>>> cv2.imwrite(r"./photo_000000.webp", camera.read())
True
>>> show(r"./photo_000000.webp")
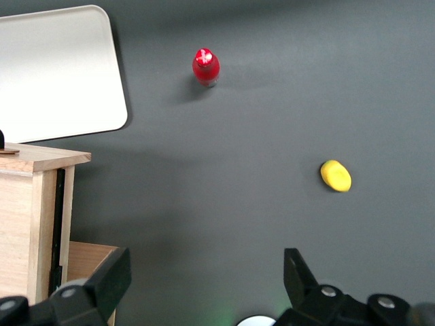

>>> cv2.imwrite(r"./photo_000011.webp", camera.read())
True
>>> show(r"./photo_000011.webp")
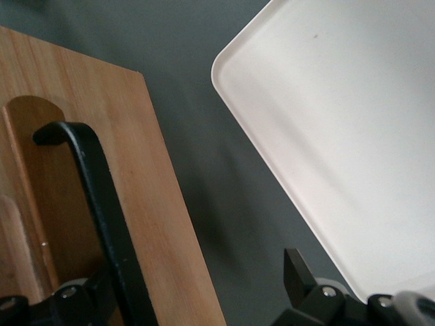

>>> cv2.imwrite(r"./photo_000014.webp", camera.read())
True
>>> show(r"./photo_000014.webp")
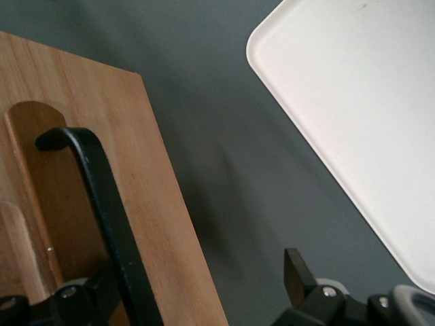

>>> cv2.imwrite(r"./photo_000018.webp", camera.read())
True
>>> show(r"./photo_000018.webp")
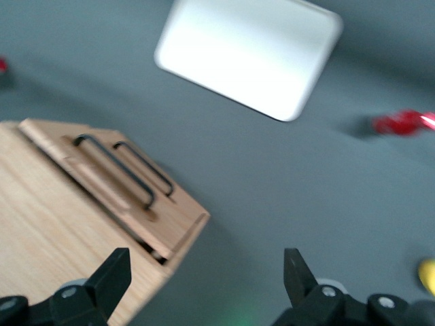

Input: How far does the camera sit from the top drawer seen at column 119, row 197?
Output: 37.3 centimeters.
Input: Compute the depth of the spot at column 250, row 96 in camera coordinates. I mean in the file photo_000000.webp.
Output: 61.6 centimeters.
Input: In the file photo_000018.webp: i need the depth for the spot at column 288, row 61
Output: 63.1 centimeters.
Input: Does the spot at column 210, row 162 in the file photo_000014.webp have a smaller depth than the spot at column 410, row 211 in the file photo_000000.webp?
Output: Yes.
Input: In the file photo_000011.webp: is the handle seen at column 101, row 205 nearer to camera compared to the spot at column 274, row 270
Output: Yes.
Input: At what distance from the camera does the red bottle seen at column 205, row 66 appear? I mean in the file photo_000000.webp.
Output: 43.9 centimeters.
